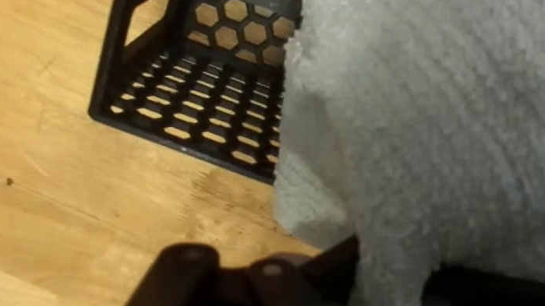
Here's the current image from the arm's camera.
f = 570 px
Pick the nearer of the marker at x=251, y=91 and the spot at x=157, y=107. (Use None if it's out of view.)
None

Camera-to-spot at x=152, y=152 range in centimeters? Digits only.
38.5

